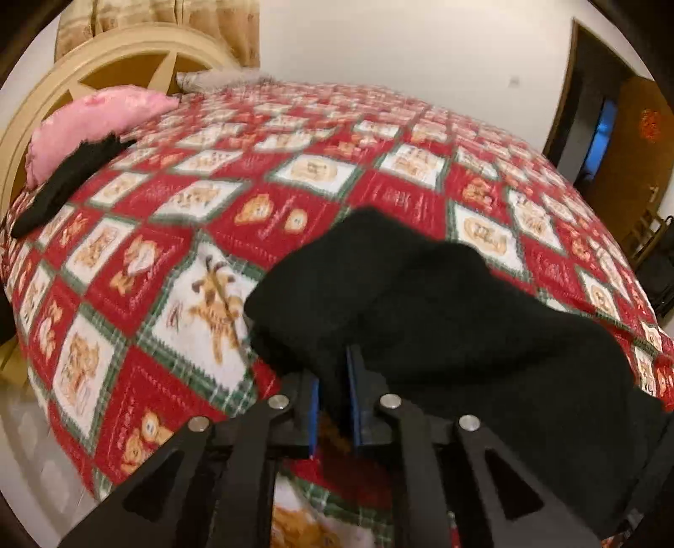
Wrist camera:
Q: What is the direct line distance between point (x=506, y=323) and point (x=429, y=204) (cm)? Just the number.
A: 16.6
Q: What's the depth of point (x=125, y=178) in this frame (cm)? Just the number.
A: 26.5
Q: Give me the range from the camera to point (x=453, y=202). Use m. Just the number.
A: 0.256
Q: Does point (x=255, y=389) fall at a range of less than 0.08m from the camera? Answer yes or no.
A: No.
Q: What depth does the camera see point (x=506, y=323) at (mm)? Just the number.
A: 116
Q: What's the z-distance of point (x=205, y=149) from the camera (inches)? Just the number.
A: 12.9
